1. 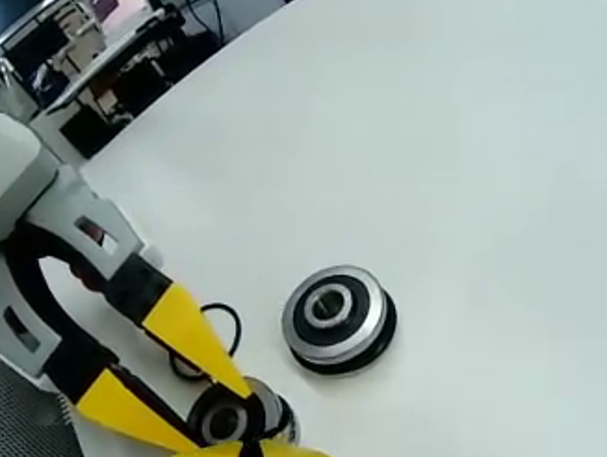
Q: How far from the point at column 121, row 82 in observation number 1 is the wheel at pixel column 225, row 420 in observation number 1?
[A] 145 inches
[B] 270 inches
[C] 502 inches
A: A
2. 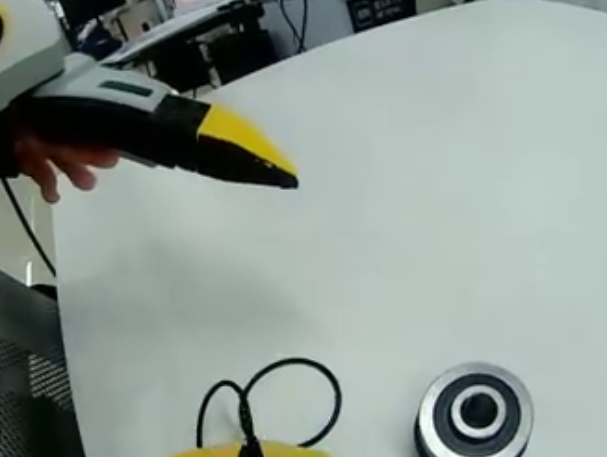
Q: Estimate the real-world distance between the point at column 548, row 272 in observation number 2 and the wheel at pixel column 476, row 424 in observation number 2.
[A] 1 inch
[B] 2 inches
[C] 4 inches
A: C
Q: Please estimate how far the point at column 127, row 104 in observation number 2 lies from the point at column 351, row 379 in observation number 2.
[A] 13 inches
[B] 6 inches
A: B
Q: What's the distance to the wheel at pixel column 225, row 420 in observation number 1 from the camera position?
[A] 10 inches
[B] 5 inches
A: B
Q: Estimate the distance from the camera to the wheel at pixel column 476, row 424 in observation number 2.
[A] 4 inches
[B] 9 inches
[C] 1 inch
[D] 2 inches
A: A
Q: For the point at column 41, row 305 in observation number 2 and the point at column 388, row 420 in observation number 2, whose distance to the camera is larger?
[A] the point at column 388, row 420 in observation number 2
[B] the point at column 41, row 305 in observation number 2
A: B
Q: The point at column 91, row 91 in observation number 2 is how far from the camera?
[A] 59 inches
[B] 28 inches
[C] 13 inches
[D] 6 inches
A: D
